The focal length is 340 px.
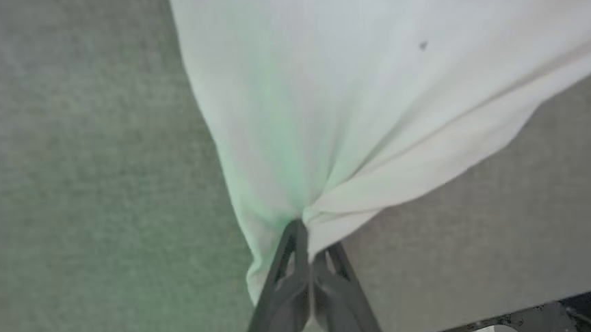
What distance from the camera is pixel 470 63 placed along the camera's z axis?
93 mm

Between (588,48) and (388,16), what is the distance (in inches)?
2.57

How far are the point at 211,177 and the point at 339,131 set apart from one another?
0.127 feet

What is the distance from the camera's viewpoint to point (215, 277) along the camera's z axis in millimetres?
106

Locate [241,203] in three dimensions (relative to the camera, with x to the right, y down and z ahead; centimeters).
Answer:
(-1.6, 1.1, 9.8)

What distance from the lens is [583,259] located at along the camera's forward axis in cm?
11.7

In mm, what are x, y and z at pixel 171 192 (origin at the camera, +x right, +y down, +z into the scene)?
(-36, 8, 98)

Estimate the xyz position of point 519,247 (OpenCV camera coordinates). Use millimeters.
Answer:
(80, 29, 114)

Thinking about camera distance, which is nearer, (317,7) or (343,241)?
(317,7)

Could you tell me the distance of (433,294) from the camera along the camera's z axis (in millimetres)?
116

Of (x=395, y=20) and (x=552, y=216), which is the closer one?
(x=395, y=20)

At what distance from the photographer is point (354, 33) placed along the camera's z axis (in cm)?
8.9

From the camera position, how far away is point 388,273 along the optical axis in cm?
11.2

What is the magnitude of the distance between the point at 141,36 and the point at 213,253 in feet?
0.208

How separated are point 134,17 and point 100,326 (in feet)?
0.305

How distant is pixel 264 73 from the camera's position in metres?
0.090

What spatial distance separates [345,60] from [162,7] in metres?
0.048

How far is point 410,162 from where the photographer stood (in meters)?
0.097

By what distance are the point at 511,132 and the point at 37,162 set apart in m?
0.138

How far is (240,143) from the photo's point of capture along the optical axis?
0.093 m
